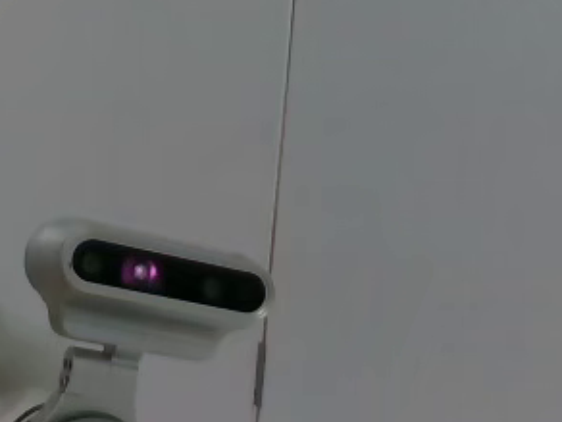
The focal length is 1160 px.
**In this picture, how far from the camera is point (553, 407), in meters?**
0.78

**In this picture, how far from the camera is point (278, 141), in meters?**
0.75

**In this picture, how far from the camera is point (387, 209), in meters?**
0.76

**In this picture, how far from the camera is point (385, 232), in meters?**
0.76

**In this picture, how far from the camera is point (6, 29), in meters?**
0.73

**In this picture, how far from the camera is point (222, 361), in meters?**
0.75

